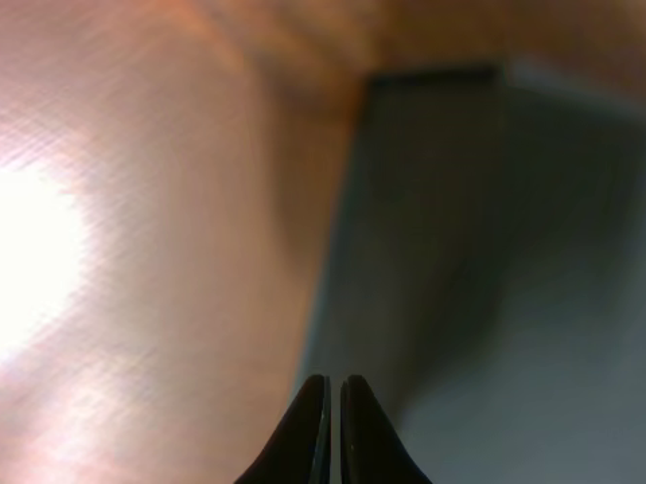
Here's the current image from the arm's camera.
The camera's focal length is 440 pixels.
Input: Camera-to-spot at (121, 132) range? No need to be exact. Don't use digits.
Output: Fourteen centimetres
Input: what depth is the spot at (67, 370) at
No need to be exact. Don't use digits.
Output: Sixteen centimetres
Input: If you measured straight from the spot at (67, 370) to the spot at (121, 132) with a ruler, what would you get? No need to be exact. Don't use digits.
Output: Nine centimetres
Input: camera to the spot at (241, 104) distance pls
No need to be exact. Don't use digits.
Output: Fifteen centimetres
